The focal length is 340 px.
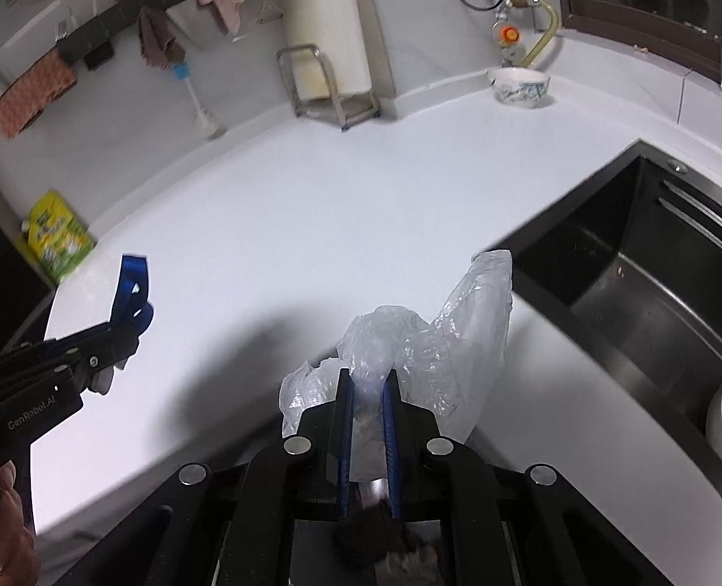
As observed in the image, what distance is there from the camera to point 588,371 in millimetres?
185

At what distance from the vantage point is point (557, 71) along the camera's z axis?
471 mm

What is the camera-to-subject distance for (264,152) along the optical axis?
0.564 meters

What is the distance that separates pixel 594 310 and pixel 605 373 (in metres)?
0.306

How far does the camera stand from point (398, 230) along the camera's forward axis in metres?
0.322

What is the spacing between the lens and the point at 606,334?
39.1cm

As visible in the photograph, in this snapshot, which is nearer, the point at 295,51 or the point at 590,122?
the point at 590,122

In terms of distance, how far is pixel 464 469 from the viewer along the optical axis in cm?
6.5

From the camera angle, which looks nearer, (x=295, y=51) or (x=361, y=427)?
(x=361, y=427)

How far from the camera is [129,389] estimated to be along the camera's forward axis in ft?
0.886

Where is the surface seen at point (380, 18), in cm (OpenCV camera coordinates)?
(2.9, -43.7, 39.7)

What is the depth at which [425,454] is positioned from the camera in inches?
2.81

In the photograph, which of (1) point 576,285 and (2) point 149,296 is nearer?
(2) point 149,296

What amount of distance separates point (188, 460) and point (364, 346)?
8.59 inches

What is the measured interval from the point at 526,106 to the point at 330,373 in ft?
1.898

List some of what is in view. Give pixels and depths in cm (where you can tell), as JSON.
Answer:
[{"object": "crumpled clear plastic bag", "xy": [434, 337]}, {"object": "dark sink", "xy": [663, 286]}, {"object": "strap", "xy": [130, 281], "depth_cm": 15.4}]

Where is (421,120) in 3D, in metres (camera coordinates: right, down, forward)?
(0.100, -0.289, 0.500)

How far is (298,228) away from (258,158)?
0.280 metres
